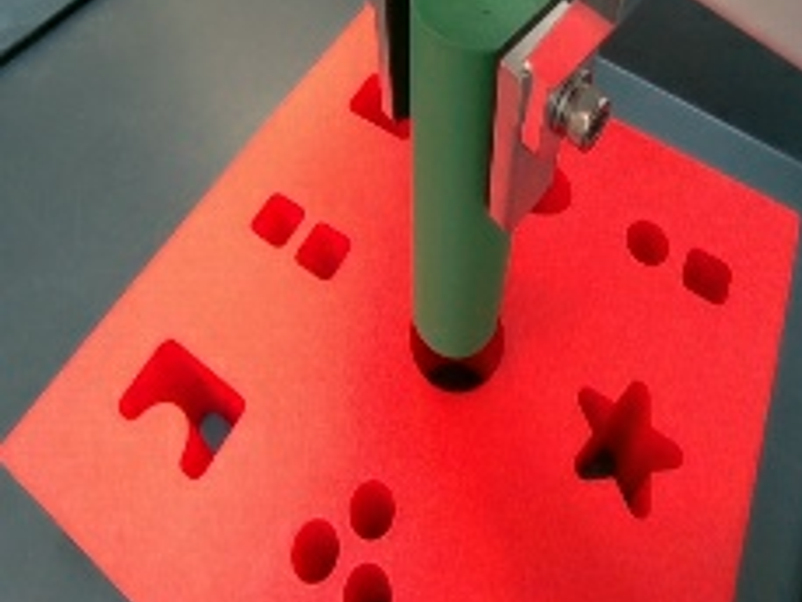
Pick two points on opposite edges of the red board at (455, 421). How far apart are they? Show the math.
Real size ≈ 23.1 cm
Endpoints: (134, 283), (739, 543)
Size in the image = √((739 − 134)² + (543 − 283)²) = 659 px
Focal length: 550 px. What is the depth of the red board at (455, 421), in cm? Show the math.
Depth = focal length × real size ÷ size in the image = 550 × 23.1 ÷ 659 = 19.3 cm
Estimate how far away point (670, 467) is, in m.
0.195
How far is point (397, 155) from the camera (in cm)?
25.1
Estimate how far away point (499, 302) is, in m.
0.187
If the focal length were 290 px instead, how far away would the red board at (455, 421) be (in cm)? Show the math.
Depth = focal length × real size ÷ size in the image = 290 × 23.1 ÷ 659 = 10.2 cm
